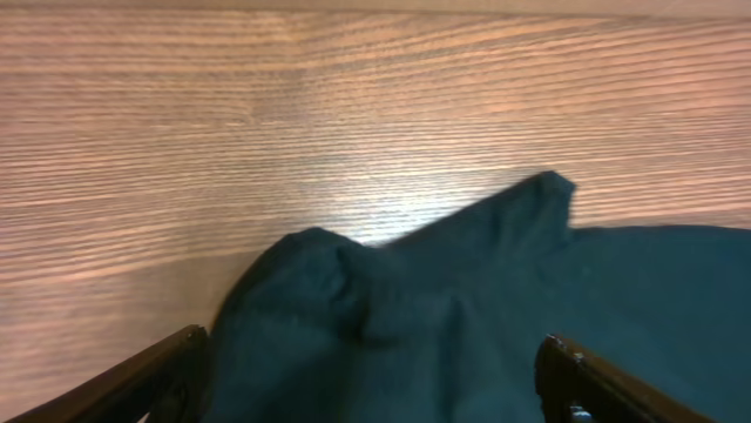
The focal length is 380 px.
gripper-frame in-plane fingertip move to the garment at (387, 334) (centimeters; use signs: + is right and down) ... [0.7, 9.3]
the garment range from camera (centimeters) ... 22.7
